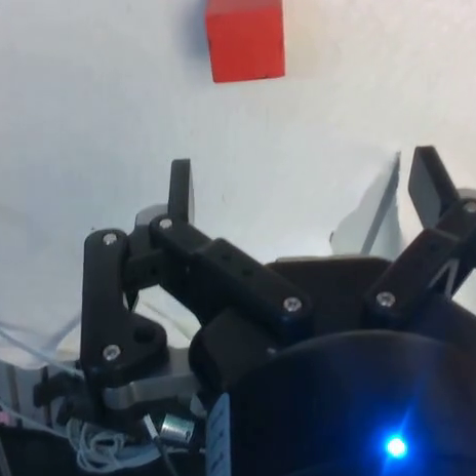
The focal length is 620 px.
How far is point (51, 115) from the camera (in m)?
0.517
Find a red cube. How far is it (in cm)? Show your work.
Position in the image: (245, 40)
Endpoints: (207, 41), (283, 38)
Apparent size = √((283 − 207)² + (41 − 38)²) = 76 px
Actual size ≈ 4.9 cm
Distance from the camera = focal length × actual size / apparent size = 620 × 4.9 / 76 = 40.0 cm
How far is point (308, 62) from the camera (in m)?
0.469
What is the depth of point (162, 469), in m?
0.849
